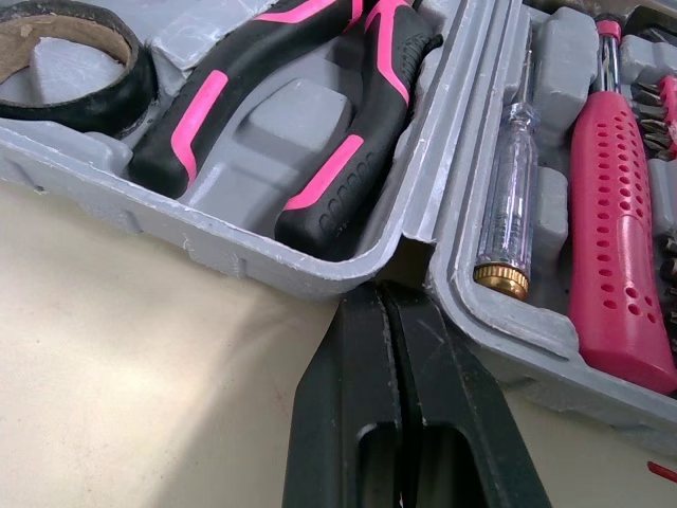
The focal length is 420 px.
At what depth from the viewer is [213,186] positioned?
0.330 ft

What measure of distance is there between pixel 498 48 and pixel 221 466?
0.448 feet

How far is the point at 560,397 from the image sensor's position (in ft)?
0.27

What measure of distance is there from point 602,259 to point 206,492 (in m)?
0.10

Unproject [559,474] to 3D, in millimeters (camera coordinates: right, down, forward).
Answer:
(47, 48, 90)

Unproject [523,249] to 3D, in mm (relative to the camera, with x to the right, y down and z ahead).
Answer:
(40, -1, 93)

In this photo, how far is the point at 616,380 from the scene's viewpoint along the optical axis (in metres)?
0.08

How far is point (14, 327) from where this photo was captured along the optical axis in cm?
8.8

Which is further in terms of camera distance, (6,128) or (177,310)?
(177,310)

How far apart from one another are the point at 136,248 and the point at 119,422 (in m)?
0.04

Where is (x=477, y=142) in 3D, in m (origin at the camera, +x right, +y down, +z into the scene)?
(0.034, -0.028, 0.104)

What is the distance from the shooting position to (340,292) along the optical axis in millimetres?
83

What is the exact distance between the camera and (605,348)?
8.2cm

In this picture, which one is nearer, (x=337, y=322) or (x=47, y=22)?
(x=337, y=322)

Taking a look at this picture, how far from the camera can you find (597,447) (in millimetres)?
95

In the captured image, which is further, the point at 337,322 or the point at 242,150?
the point at 242,150

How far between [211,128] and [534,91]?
102mm

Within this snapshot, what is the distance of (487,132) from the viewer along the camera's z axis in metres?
0.10

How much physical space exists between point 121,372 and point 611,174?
0.13m

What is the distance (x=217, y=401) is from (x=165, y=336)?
19mm

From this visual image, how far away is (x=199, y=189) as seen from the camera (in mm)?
99
